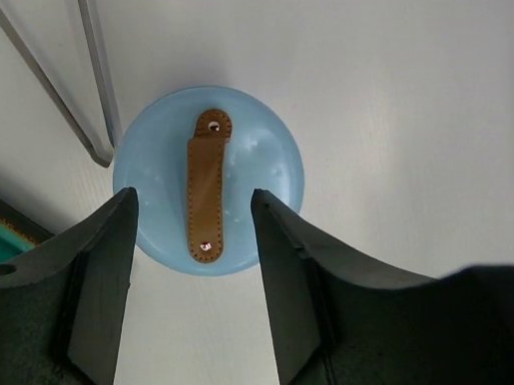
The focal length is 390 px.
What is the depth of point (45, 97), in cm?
35.8
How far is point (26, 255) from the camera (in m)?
0.084
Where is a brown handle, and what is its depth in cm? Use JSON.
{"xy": [214, 128], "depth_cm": 20.5}
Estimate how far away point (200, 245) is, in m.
0.207
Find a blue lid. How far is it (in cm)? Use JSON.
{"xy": [262, 160], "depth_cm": 21.2}
